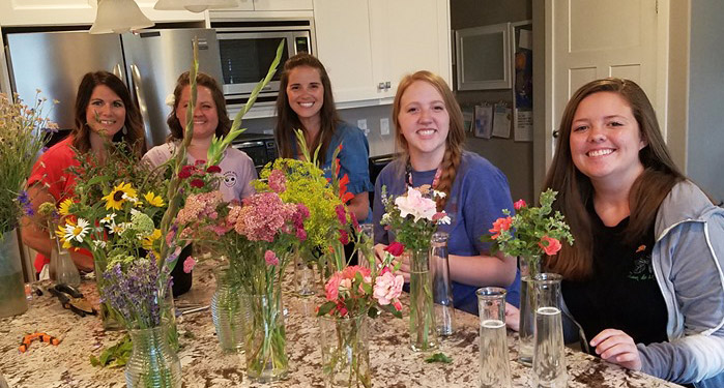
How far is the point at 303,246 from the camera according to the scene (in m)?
1.20

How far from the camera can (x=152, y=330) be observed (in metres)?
1.12

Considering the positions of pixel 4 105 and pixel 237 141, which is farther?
pixel 237 141

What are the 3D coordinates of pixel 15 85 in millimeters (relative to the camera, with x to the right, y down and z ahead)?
(-1555, -487, 2773)

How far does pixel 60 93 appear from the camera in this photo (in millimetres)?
2842

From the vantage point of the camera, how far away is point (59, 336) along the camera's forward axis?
153 cm

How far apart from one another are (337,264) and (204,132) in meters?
1.24

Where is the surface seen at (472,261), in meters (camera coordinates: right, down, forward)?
(0.30, 0.18, 1.68)

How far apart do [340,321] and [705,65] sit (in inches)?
125

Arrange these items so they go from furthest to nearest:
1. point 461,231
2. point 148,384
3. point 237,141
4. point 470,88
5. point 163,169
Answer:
point 470,88 → point 237,141 → point 461,231 → point 163,169 → point 148,384

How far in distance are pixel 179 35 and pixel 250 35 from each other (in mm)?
435

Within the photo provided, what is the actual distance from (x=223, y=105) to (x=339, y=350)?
161 cm

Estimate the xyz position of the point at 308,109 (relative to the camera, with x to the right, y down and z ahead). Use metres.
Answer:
(-0.22, -0.35, 2.57)

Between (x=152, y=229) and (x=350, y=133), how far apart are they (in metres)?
1.49

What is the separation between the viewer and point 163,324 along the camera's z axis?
114 centimetres

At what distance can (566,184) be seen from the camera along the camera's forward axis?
171 centimetres

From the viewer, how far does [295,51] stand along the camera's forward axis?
137 inches

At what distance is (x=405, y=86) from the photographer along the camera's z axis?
1.88 meters

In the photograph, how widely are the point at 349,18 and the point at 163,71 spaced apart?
1187 mm

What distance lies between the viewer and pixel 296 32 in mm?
3486

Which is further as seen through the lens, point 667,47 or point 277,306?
point 667,47

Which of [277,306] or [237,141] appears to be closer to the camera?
[277,306]

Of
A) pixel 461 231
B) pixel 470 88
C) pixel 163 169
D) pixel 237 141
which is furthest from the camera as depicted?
pixel 470 88
